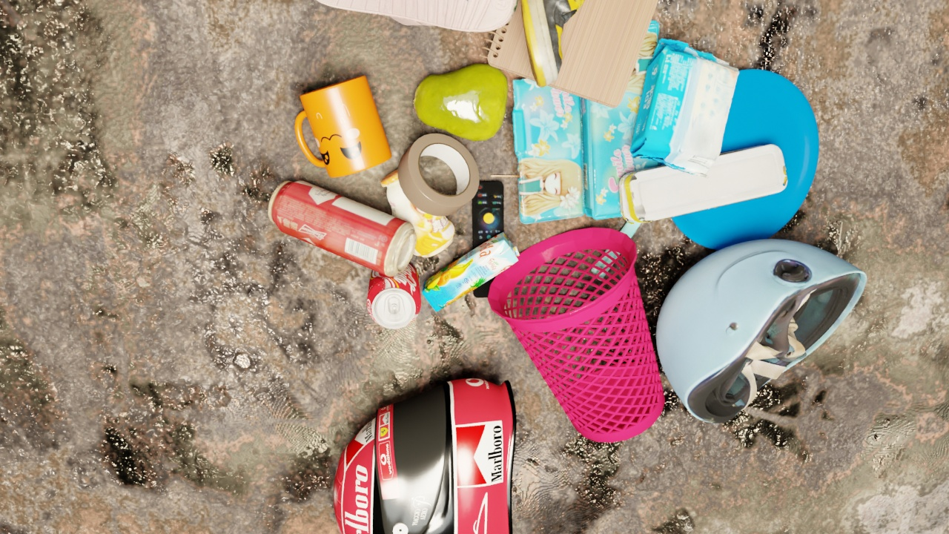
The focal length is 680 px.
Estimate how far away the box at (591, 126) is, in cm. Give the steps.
Edges: (656, 22), (522, 222)
Real size across the line of sight ~ 28.7 cm
Size in the image = sqrt((656 - 522)**2 + (222 - 22)**2) = 241 px
Distance = focal length * real size / size in the image = 680 * 28.7 / 241 = 81.0 cm
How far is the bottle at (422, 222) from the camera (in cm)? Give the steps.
Edges: (394, 170), (440, 252)
Real size across the line of sight ~ 11.5 cm
Size in the image = sqrt((440 - 394)**2 + (252 - 170)**2) = 94 px
Distance = focal length * real size / size in the image = 680 * 11.5 / 94 = 83.2 cm
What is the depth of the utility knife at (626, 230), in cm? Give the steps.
Edges: (633, 221), (595, 273)
Real size across the line of sight ~ 8.3 cm
Size in the image = sqrt((633 - 595)**2 + (273 - 221)**2) = 64 px
Distance = focal length * real size / size in the image = 680 * 8.3 / 64 = 88.2 cm
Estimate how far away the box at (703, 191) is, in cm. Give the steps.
Edges: (620, 201), (786, 167)
Real size across the line of sight ~ 20.4 cm
Size in the image = sqrt((786 - 620)**2 + (201 - 167)**2) = 169 px
Distance = focal length * real size / size in the image = 680 * 20.4 / 169 = 82.1 cm
